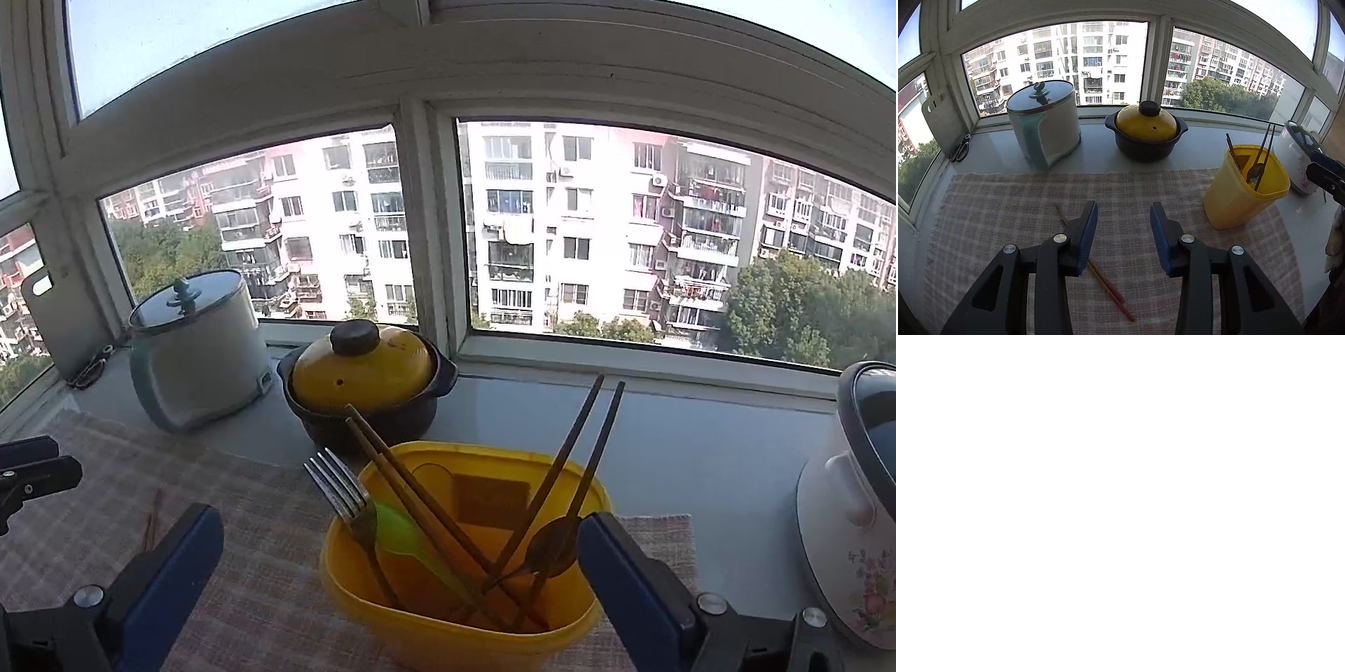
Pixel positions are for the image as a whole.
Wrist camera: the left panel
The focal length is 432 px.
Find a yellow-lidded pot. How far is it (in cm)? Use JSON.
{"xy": [365, 380], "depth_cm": 40.4}
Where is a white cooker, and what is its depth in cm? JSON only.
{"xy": [197, 352], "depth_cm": 47.2}
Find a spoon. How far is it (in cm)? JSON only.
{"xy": [554, 545], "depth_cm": 22.5}
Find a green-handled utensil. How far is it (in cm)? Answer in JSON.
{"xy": [413, 541], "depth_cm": 24.2}
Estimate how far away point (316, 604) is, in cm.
31.5
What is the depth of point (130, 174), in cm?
54.9
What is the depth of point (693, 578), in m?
0.266
